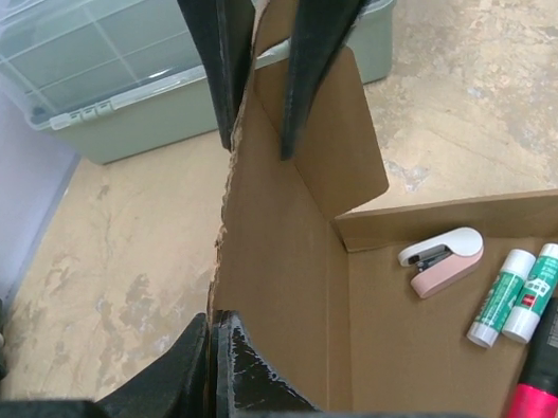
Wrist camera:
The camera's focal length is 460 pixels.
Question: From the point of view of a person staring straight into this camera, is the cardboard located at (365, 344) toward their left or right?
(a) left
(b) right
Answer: a

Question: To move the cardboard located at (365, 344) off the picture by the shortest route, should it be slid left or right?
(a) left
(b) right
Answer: b

